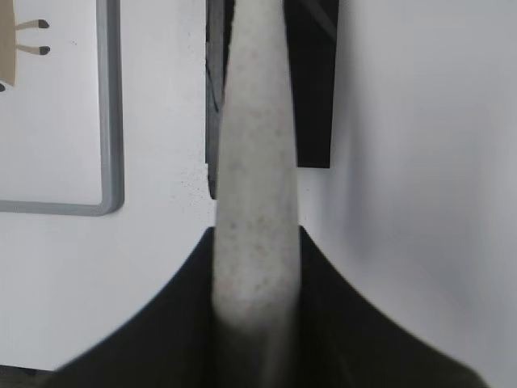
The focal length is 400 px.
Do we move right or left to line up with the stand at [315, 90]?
right

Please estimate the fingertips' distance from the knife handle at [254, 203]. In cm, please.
4.1cm

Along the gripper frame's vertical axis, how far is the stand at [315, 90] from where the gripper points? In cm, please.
up 2.4cm

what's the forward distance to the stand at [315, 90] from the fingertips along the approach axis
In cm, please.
13.5cm

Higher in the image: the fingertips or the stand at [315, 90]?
the stand at [315, 90]

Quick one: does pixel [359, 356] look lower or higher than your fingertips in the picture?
lower

